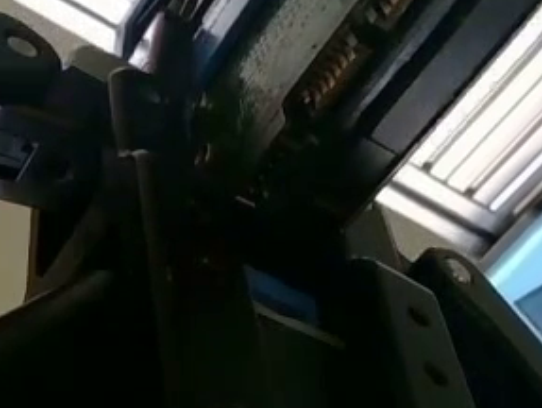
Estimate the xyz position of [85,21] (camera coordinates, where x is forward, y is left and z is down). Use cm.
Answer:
(43.5, 11.1, -10.9)

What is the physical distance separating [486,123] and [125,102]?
0.420 m

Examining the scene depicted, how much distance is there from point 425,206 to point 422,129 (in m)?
0.436

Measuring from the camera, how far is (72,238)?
0.341 ft

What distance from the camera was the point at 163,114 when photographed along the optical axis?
0.392 feet

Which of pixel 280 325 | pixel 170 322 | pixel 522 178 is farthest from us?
pixel 522 178

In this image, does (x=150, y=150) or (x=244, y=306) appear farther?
(x=150, y=150)

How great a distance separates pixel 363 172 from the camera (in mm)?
112

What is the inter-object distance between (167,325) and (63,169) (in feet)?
0.138

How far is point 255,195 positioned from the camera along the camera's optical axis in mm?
111

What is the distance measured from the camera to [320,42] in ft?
0.346

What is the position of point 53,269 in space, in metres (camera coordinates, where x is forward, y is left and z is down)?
(0.104, 0.030, 0.009)

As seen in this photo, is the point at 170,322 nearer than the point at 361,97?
Yes

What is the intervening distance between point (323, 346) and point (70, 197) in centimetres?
4.3

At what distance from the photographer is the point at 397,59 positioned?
10.2 centimetres

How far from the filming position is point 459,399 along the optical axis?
0.295 ft

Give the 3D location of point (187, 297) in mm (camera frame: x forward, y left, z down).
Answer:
(82, 9, 10)

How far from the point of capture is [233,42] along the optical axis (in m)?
0.127

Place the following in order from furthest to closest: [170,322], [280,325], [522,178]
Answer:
[522,178], [280,325], [170,322]

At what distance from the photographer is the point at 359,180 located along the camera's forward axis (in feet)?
0.368

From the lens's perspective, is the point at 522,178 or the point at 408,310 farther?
the point at 522,178

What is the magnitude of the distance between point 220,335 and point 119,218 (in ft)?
0.071

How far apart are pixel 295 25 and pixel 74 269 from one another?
4.9 centimetres
